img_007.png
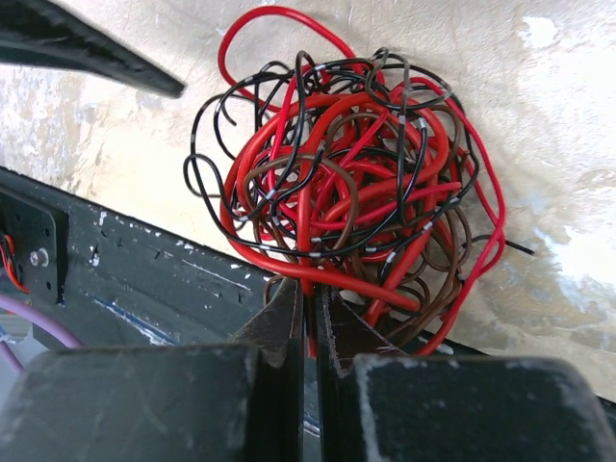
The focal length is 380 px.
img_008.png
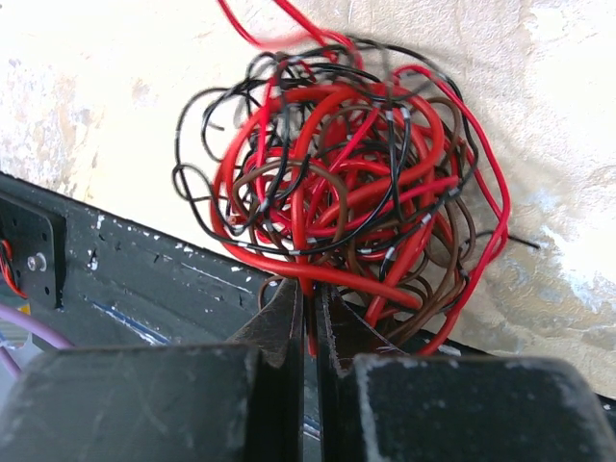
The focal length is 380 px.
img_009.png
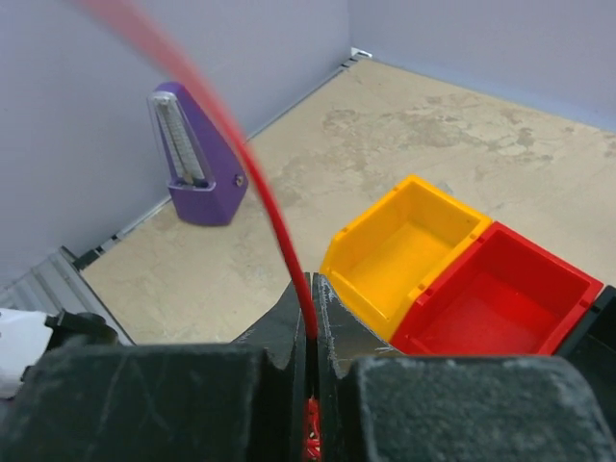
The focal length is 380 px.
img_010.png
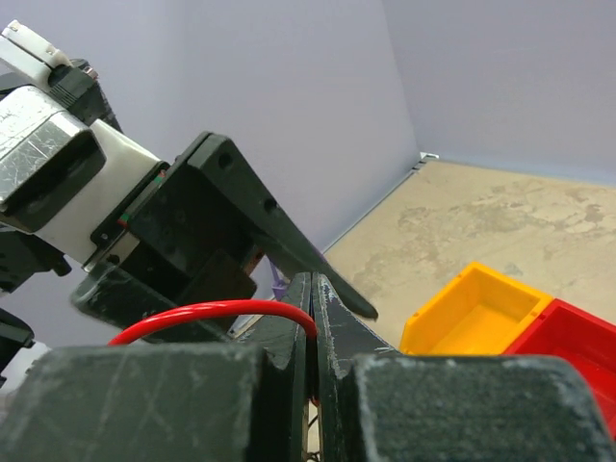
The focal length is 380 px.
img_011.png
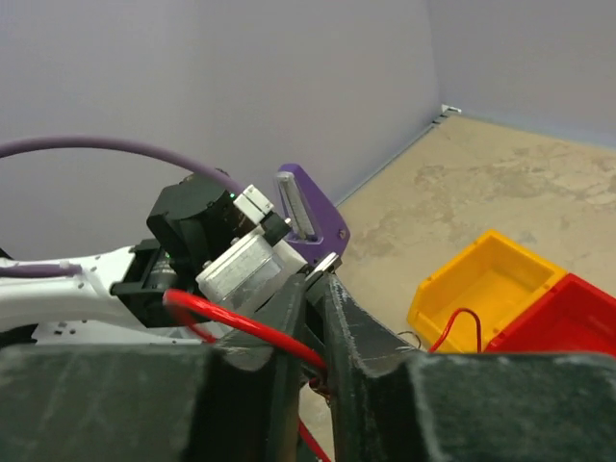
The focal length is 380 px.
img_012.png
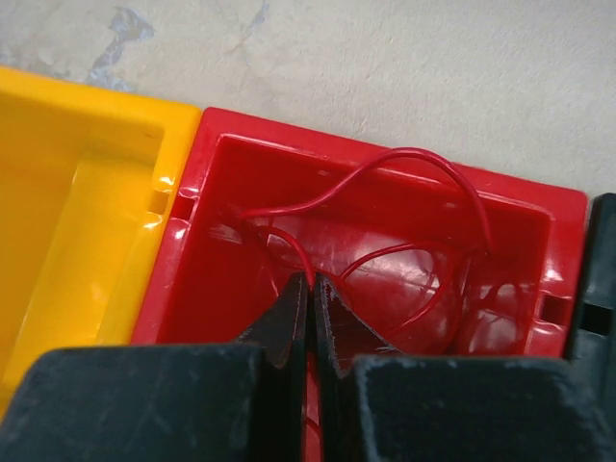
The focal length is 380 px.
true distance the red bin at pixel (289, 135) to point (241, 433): 9.9 cm
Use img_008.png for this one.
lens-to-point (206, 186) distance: 18.6 cm
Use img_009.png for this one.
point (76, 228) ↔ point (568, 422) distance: 71.0 cm
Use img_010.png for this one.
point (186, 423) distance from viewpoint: 3.0 cm
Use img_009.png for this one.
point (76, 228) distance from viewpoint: 61.0 cm
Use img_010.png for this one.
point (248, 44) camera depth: 67.6 cm
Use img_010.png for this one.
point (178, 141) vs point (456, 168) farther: Point (456, 168)
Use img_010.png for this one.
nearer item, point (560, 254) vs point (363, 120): Point (560, 254)
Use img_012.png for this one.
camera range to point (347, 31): 20.6 cm
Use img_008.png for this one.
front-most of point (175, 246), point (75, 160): Point (175, 246)
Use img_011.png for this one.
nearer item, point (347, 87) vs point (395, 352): Point (395, 352)
